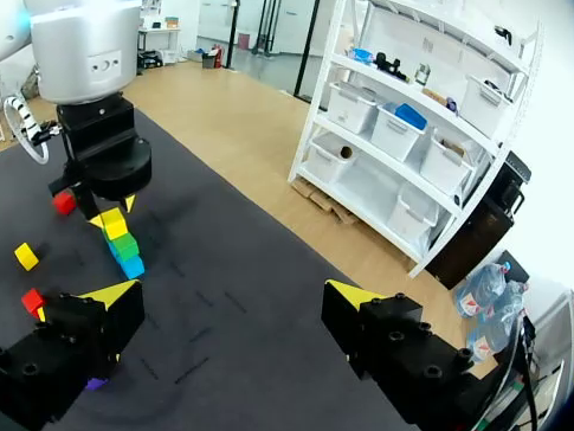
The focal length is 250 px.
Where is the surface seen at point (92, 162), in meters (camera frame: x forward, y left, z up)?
(0.168, 0.169, 0.045)

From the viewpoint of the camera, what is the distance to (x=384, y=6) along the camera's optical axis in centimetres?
113.9

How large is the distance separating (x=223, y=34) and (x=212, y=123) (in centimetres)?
247.2

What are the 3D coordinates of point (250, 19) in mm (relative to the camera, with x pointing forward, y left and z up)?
(2971, 423, 3010)

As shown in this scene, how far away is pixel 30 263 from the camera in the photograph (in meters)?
0.241

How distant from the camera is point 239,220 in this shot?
473mm

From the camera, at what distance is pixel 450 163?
43.65 inches

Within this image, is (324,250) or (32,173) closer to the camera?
(32,173)

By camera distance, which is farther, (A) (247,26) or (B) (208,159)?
(A) (247,26)

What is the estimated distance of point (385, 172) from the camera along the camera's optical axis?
1854 millimetres

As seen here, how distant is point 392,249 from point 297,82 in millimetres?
2699

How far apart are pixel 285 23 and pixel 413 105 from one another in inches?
99.42

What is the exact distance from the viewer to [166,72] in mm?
3045

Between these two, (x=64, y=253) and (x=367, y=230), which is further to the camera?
(x=367, y=230)

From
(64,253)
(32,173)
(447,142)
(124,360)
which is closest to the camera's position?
(124,360)

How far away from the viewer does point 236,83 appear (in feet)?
10.483

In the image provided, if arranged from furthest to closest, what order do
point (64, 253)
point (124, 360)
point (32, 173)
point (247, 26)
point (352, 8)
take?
point (247, 26) > point (352, 8) > point (32, 173) > point (64, 253) > point (124, 360)

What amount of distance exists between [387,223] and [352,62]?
39.35 inches

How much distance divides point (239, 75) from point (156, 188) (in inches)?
150.34

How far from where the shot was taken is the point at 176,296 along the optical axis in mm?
332

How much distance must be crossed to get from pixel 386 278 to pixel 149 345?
143.9 centimetres

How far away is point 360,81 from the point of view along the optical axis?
158.3 centimetres

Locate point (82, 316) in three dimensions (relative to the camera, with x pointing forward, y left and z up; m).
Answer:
(0.054, 0.061, -0.034)
